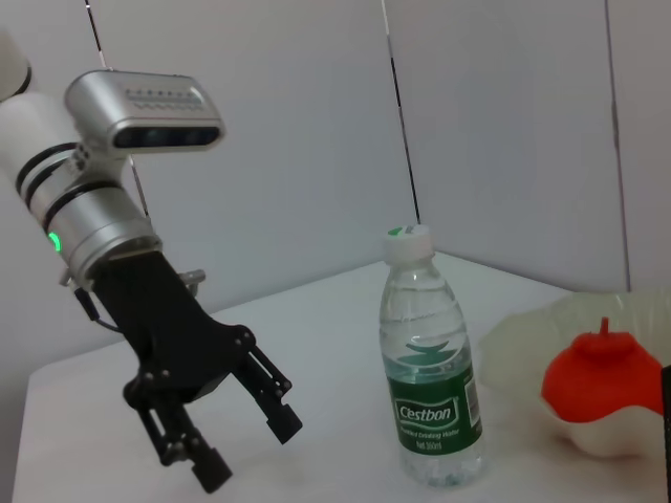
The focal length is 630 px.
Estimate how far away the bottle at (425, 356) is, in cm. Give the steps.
True size ≈ 5.9 cm
Edges: (384, 364), (470, 348)
Size in the image = sqrt((470 - 384)^2 + (364 - 348)^2) = 87 px
Distance = focal length * true size / size in the image = 630 * 5.9 / 87 = 42.7 cm
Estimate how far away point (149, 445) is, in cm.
57.7
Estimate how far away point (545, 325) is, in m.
0.56
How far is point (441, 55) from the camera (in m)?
0.86
